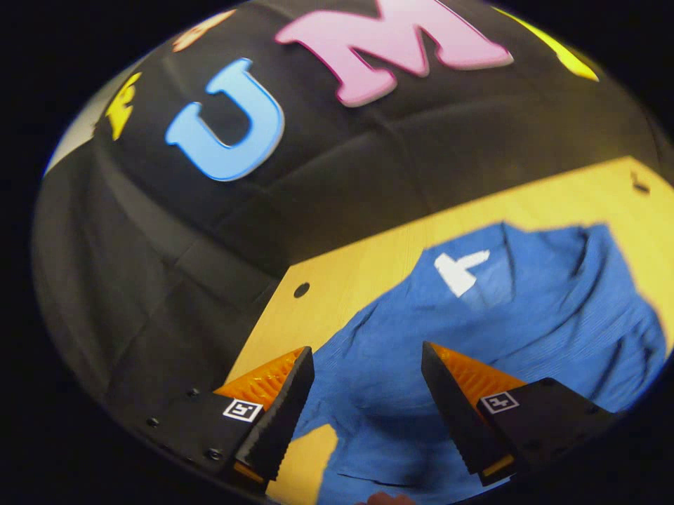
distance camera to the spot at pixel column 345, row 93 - 33 cm
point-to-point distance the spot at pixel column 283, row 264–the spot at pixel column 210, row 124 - 49 cm
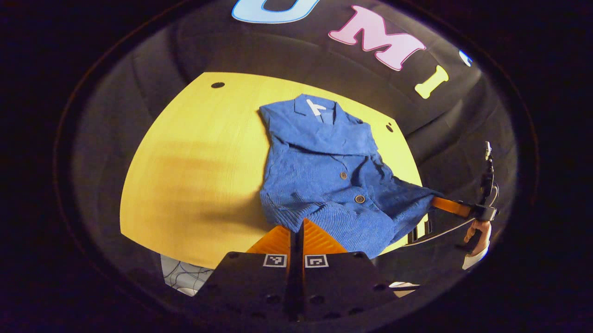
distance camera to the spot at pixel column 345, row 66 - 44 cm
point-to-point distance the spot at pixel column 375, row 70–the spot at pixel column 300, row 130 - 50 cm
